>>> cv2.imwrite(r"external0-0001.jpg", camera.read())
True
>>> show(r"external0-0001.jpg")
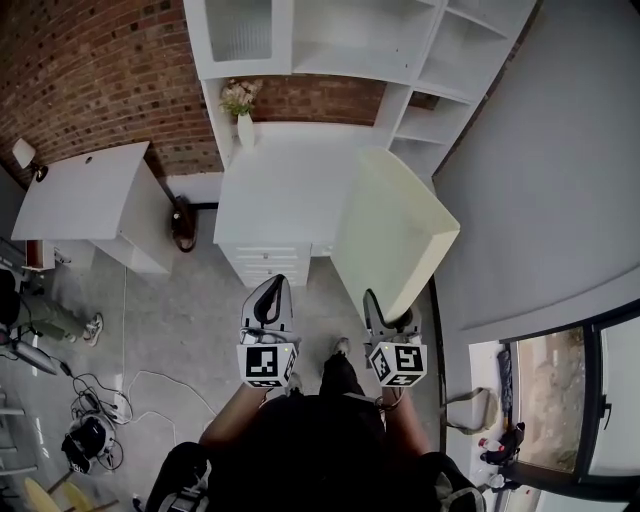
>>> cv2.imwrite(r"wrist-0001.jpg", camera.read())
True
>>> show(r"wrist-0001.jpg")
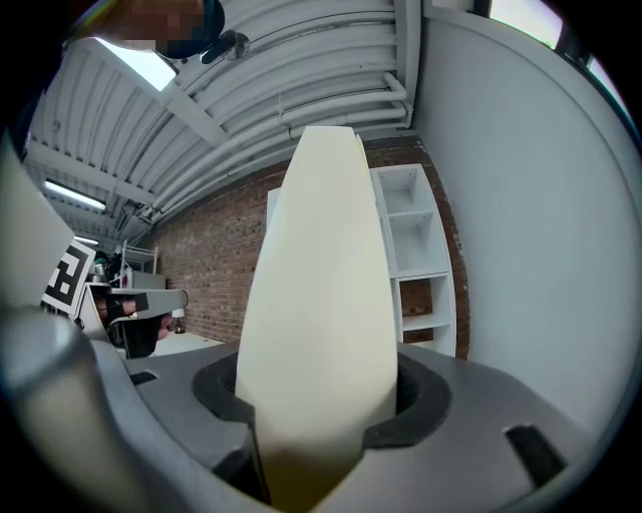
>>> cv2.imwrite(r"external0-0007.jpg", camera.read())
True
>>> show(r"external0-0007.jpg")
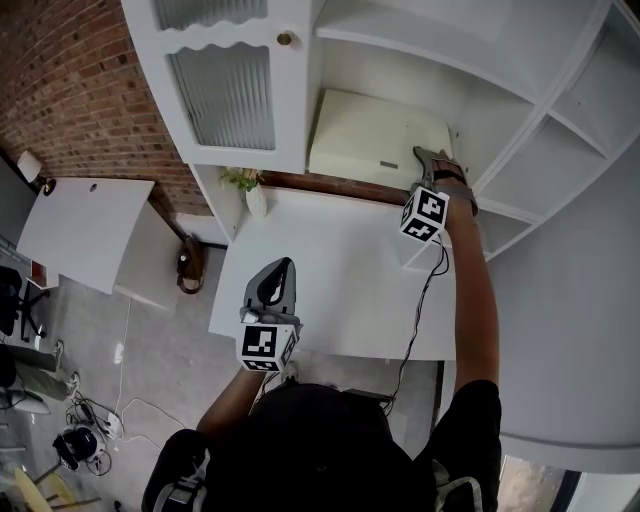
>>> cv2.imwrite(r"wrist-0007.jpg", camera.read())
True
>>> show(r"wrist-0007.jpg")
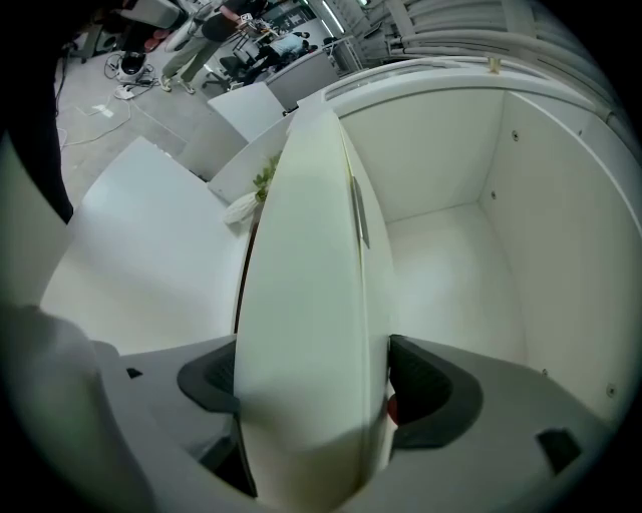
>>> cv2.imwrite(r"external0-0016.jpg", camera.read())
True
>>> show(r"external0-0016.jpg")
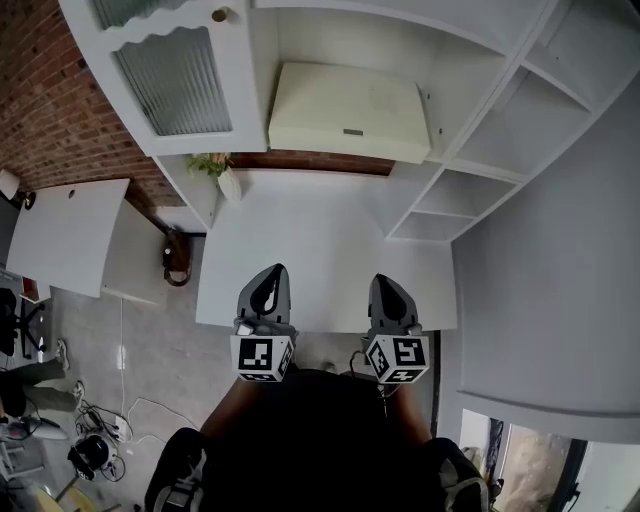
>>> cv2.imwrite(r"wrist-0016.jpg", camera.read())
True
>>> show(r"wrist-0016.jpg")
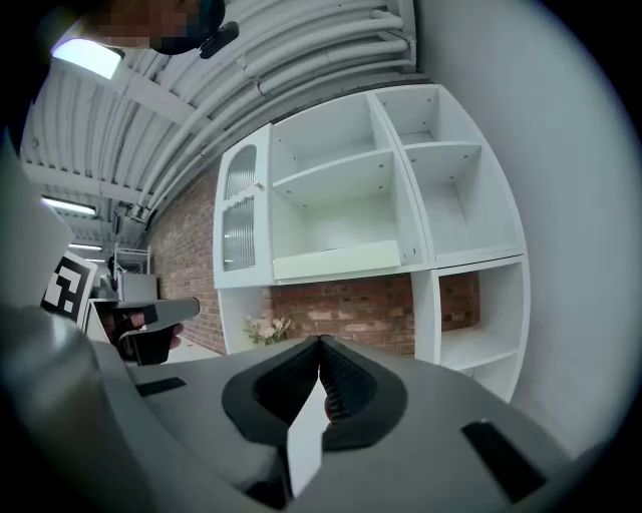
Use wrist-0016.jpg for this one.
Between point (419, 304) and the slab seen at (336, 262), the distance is 30.9 centimetres.
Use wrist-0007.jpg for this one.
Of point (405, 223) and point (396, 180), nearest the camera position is point (396, 180).
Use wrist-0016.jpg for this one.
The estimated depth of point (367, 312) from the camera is 62.2 centimetres.
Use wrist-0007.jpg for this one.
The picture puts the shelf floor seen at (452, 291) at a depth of 22.1 centimetres.
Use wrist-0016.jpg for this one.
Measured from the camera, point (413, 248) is 36.3 centimetres away.
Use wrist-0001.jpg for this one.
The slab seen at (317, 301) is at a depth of 7.2 centimetres.
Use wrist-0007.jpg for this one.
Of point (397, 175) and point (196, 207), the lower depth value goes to point (397, 175).
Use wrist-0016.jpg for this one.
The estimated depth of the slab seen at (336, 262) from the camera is 34.5 centimetres.
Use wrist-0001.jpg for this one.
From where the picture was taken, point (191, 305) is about 148.5 centimetres away.
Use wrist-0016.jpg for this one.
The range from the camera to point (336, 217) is 63.8 centimetres.
